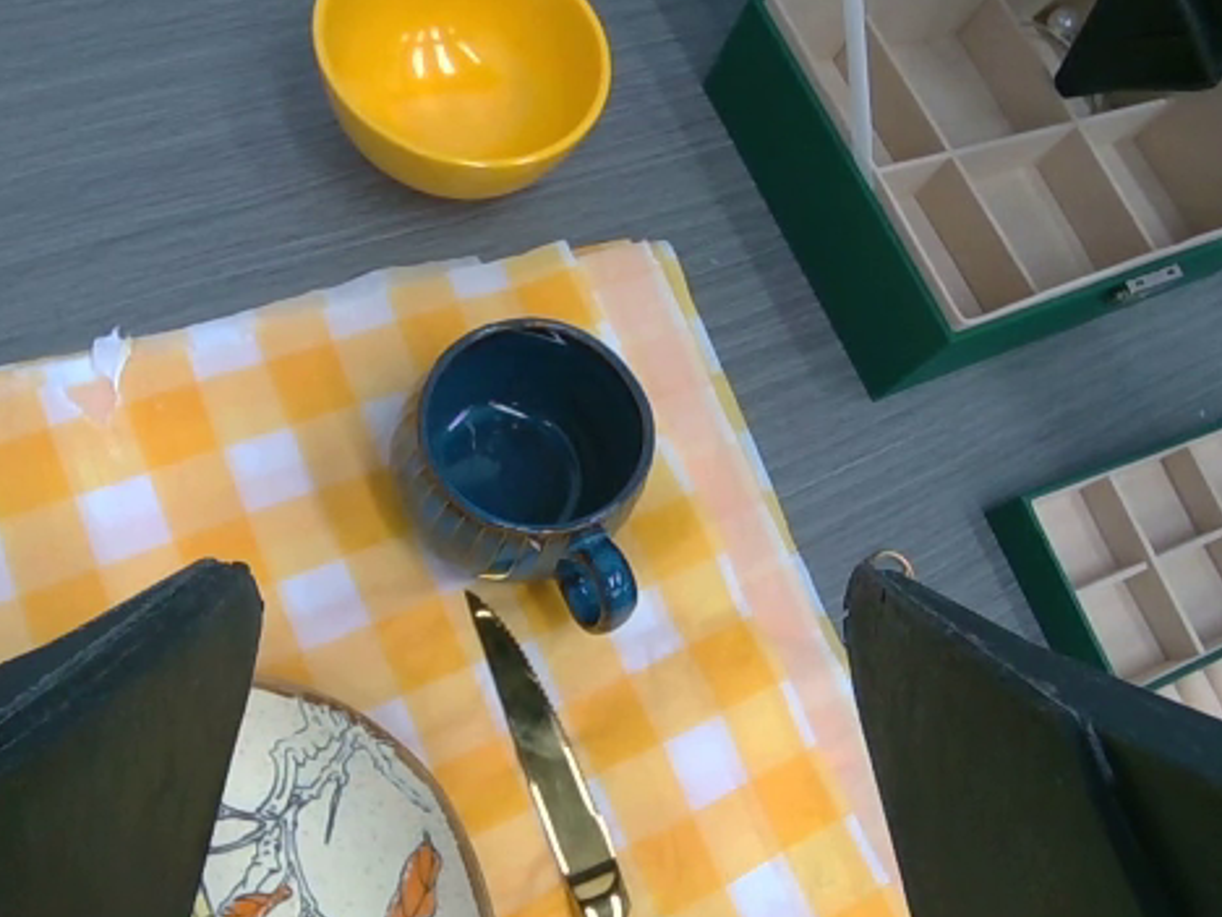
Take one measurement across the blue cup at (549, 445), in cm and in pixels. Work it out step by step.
Physical span: about 8.7 cm
Edges: (486, 578), (599, 342)
Apparent span = sqrt((599 - 486)^2 + (578 - 342)^2) = 262 px
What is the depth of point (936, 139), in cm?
46.0
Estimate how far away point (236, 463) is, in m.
0.36
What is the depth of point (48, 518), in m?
0.33
